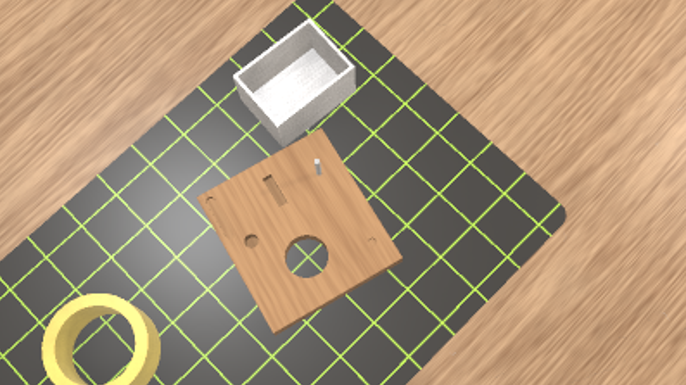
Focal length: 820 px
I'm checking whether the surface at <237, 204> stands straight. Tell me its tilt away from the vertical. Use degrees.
~90 deg
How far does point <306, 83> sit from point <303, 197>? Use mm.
~133 millimeters
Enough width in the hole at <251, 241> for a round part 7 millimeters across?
yes
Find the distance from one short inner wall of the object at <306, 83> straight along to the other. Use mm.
~93 millimeters
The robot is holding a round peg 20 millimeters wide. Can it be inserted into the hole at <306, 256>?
yes
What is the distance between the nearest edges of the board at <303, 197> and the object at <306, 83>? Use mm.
~7 millimeters
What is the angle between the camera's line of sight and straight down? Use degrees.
~18 deg
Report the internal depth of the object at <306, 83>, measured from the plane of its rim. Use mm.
~54 millimeters
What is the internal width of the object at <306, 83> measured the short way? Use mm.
~65 millimeters
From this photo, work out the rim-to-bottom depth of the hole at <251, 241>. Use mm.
~12 millimeters
